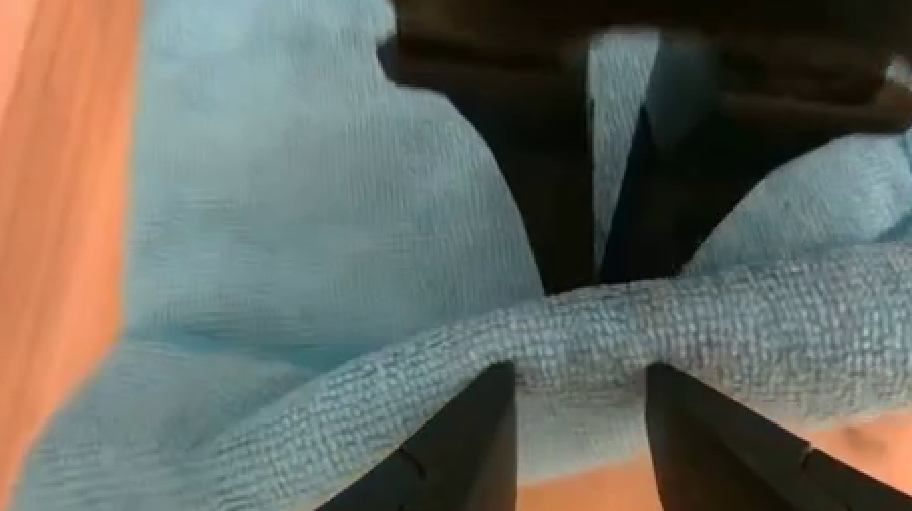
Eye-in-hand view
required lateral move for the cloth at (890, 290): right
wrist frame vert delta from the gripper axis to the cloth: up by 0.014 m
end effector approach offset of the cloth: 0.012 m
